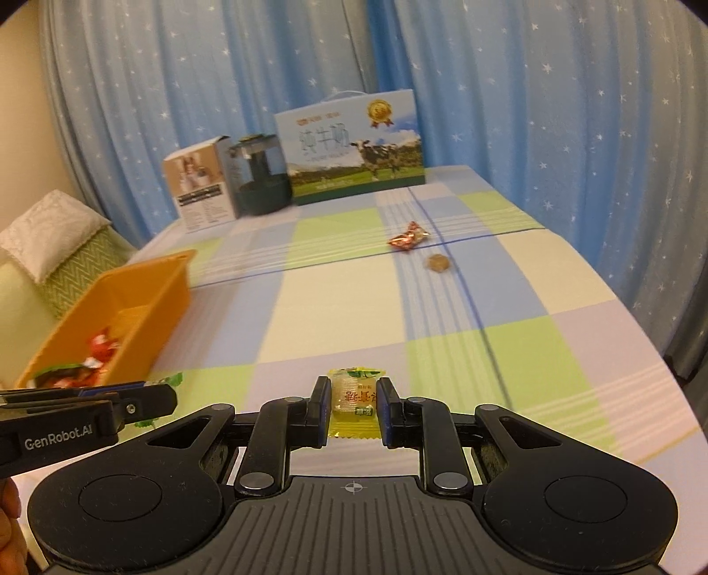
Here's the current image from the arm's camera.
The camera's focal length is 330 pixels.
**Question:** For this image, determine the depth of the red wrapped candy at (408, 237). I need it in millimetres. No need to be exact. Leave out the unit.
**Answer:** 433

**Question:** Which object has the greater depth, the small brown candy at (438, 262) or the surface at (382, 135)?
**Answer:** surface at (382, 135)

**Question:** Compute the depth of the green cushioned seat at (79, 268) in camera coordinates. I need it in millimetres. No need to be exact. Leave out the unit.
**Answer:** 960

